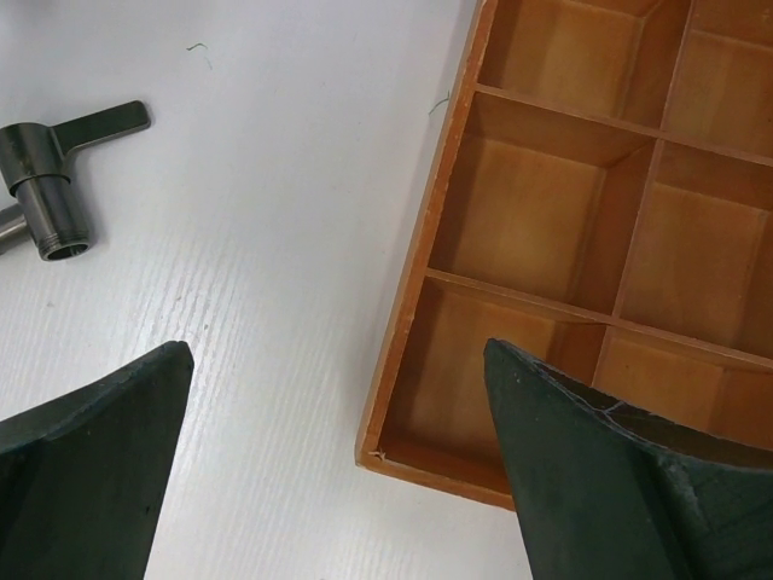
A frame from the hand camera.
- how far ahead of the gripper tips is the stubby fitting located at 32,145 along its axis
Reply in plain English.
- To be level with the stubby fitting located at 32,145, the gripper must still advance 13.6 centimetres.
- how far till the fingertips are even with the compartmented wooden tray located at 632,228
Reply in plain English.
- Along the tool axis, the compartmented wooden tray sits beyond the tool tip by 8.1 centimetres.
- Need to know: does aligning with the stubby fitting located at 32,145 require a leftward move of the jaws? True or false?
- True.
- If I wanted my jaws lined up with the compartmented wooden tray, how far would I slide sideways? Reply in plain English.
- Compared with the fingertips, the compartmented wooden tray sits off to the side by 12.7 centimetres right.
